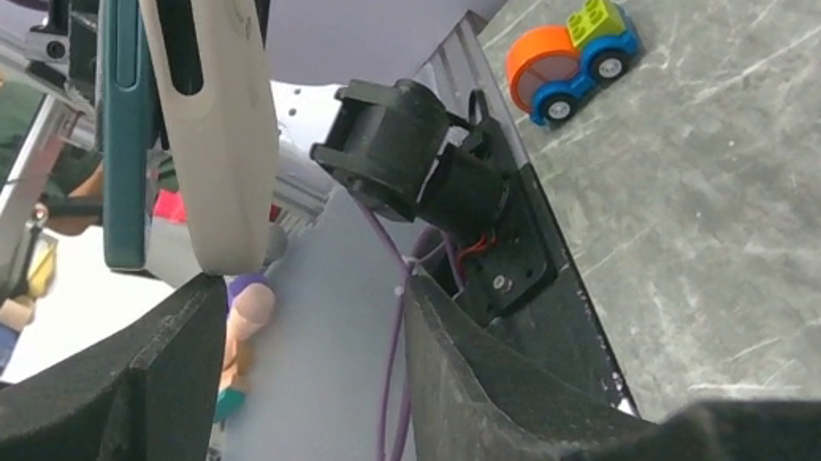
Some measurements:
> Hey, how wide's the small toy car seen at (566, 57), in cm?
The true width of the small toy car seen at (566, 57) is 6.0 centimetres.
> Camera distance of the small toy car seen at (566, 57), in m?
The camera sees the small toy car seen at (566, 57) at a depth of 0.497 metres.
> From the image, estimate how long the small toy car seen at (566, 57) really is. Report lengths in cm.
The actual length of the small toy car seen at (566, 57) is close to 9.9 centimetres.
